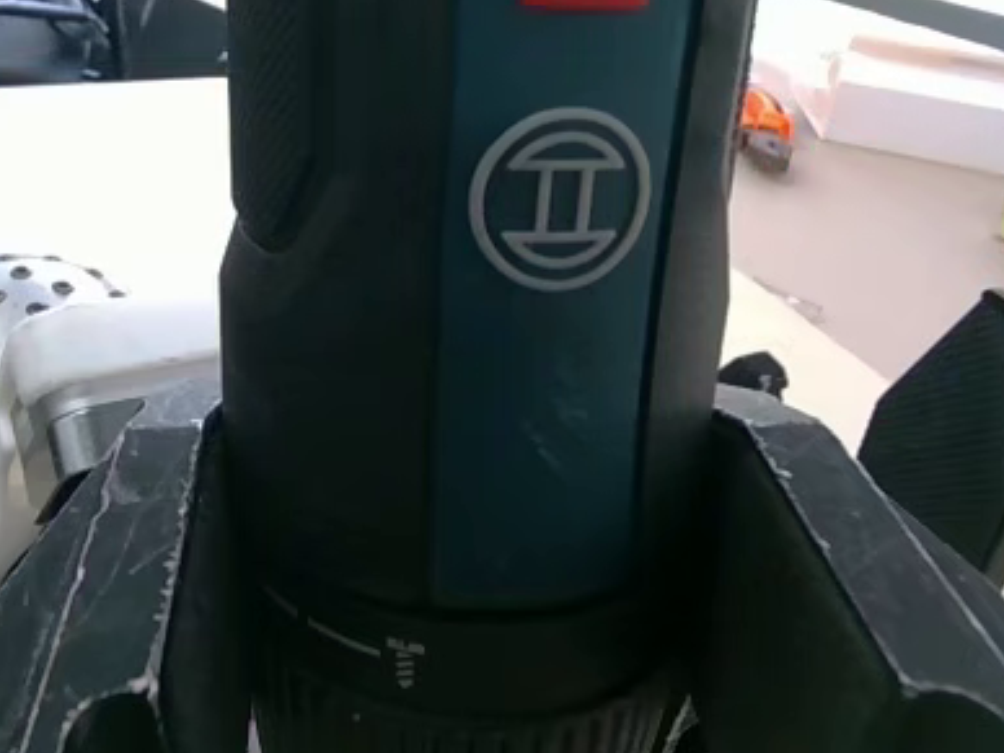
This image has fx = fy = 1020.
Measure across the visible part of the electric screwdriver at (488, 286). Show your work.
Real size ≈ 3.5 cm
Edges: (223, 283), (725, 290)
Apparent size = √((725 - 223)² + (290 - 283)²) = 502 px
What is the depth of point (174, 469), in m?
0.072
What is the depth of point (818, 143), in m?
0.677
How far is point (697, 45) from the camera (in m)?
0.063
